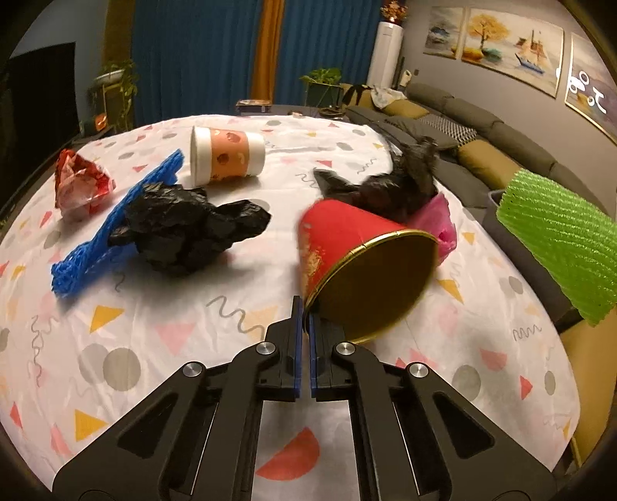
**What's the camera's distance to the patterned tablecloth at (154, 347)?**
Around 0.114 meters

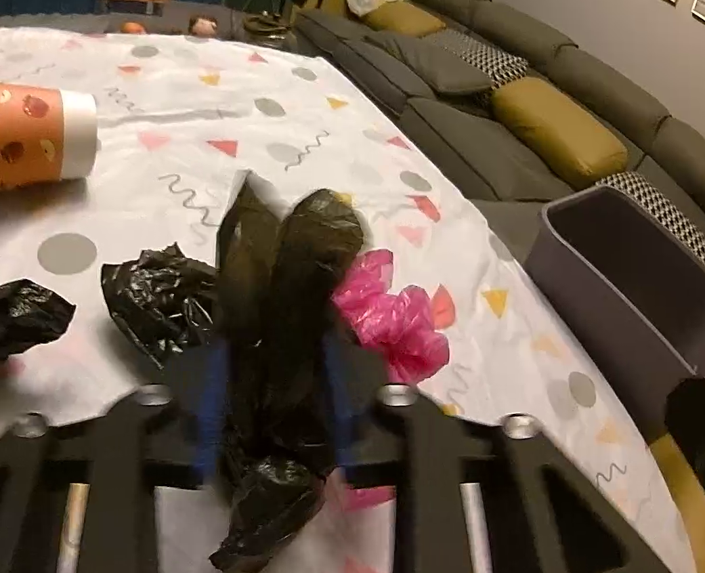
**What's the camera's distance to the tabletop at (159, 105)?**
Around 0.289 meters

